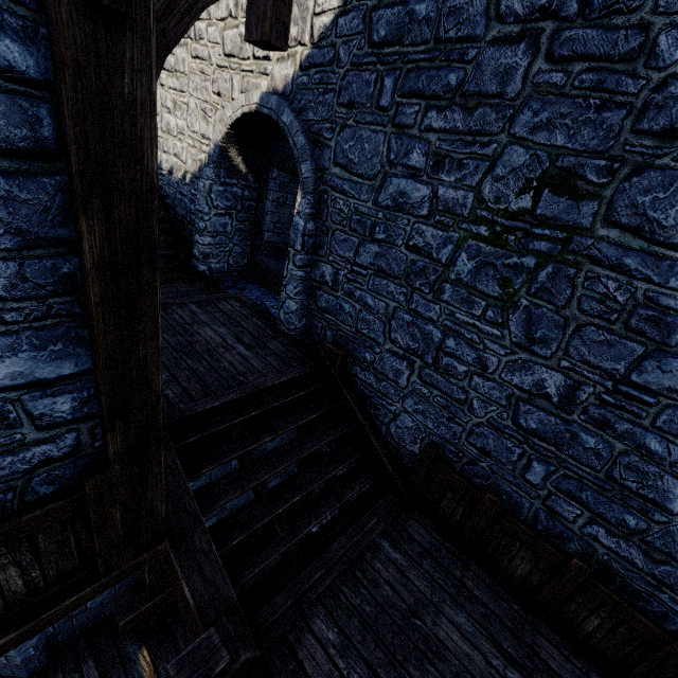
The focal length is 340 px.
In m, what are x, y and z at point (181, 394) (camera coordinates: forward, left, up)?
(4.46, 2.07, -0.73)

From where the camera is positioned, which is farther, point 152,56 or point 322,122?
point 322,122

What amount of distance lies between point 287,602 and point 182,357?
11.5ft

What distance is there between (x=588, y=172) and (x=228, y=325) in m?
5.56

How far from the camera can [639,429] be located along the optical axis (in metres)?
3.24

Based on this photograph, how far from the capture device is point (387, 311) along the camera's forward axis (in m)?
4.94

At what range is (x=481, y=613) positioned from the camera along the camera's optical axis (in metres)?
3.99

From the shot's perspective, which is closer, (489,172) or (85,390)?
(85,390)

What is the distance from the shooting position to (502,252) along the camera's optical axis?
12.3ft

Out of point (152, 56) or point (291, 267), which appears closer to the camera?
point (152, 56)

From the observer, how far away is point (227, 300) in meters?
7.27

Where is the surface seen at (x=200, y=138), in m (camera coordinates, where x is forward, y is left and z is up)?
(7.32, 2.99, 4.34)

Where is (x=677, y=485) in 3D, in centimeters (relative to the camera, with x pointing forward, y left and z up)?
(313, -313, -136)

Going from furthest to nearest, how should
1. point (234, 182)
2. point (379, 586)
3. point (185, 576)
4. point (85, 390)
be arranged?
1. point (234, 182)
2. point (379, 586)
3. point (185, 576)
4. point (85, 390)

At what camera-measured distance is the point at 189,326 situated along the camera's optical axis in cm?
598

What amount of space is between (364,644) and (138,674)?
3.98 metres

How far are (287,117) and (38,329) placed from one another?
5.07m

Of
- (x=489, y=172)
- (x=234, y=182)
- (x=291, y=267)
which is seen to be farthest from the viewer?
(x=234, y=182)

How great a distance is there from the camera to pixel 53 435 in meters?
2.02

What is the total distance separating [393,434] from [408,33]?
5.25 meters

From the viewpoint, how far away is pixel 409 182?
4.30m

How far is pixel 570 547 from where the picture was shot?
3.88 m

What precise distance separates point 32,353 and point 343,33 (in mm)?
5234
